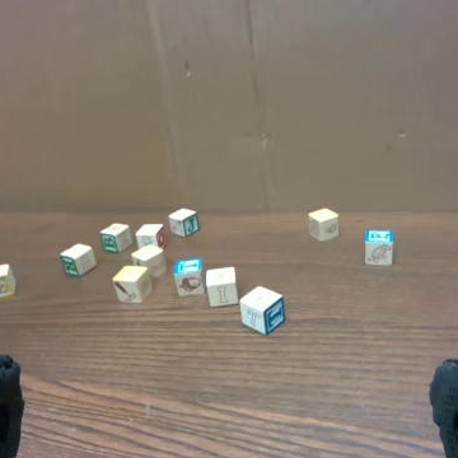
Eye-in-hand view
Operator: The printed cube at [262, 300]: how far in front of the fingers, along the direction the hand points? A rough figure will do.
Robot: It's 10 inches.
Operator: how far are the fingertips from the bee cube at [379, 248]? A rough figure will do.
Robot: About 16 inches straight-line.
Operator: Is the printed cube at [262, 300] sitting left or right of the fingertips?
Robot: Going by the photo, right.
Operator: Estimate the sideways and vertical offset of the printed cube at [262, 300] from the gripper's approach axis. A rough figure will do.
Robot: Shift 1 inch right and 6 inches down.
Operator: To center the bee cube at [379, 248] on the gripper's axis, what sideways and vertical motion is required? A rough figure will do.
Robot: Move the gripper 6 inches right and 6 inches down.
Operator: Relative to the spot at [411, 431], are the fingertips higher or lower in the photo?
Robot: The fingertips are higher in the photo.
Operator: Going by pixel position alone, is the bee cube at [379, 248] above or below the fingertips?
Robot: The bee cube at [379, 248] appears above the fingertips in the picture.
